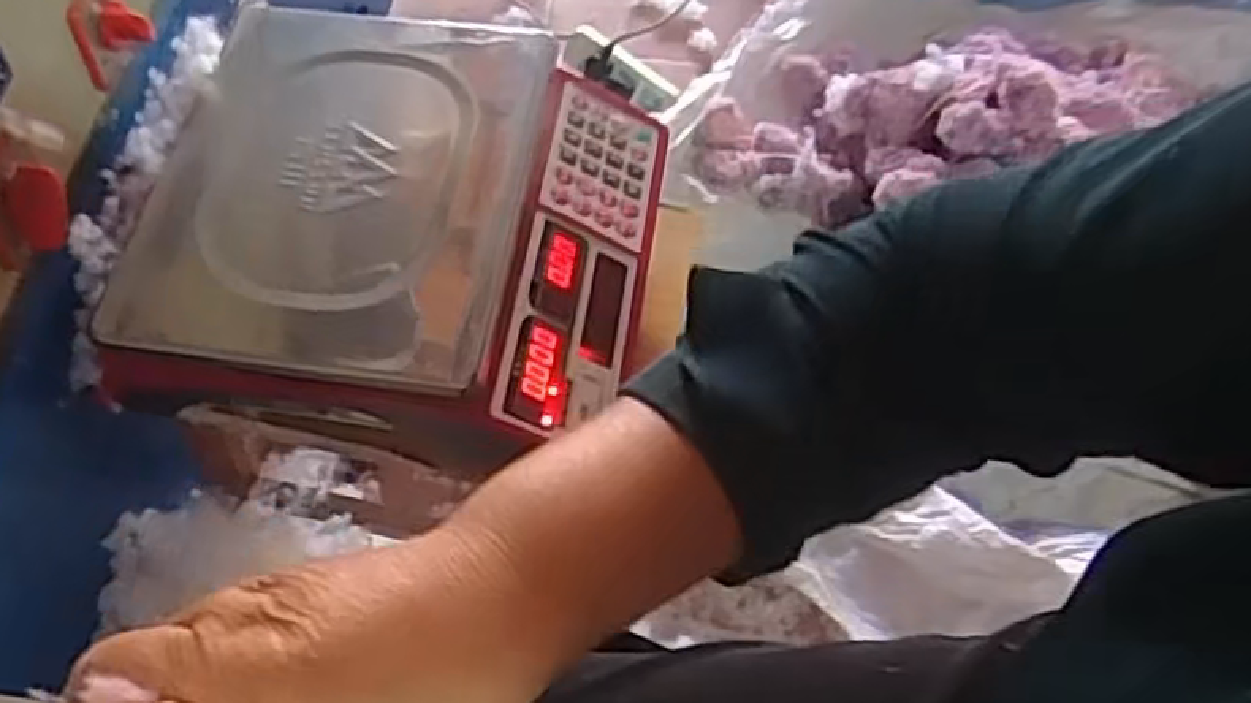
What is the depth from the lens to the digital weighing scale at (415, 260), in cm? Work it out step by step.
Opposite edges: (148, 188), (649, 274)
Real size across the line of sight: about 33.0 cm
Size in pixels = sqrt((649 - 148)^2 + (274 - 188)^2) = 508 px
Focal length: about 1090 px
Distance from the camera = focal length * real size / size in pixels = 1090 * 33.0 / 508 = 70.8 cm
